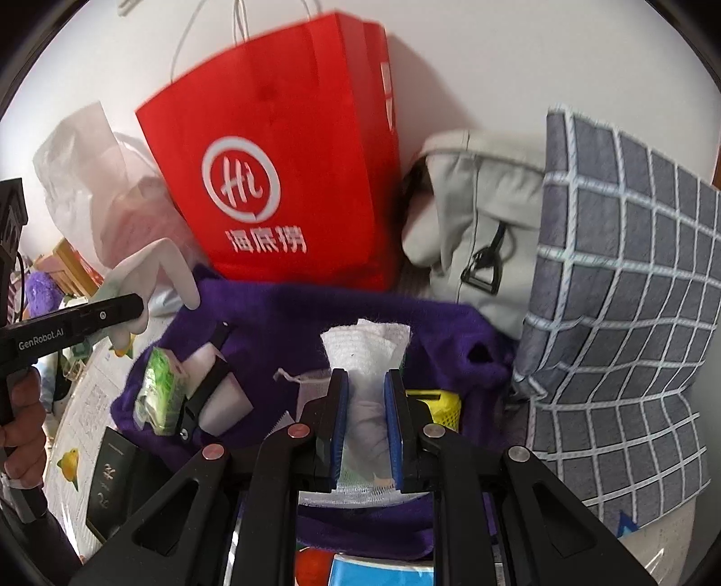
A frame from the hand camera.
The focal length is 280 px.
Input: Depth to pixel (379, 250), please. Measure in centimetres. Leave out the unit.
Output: 24.2
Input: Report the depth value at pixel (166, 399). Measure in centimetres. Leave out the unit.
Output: 19.4
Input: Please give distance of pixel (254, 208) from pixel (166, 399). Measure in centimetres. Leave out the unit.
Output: 19.3
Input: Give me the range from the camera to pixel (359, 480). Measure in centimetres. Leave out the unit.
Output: 11.0
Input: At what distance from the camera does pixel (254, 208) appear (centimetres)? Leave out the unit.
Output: 22.3
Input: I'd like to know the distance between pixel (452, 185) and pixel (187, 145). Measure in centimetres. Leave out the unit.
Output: 23.1
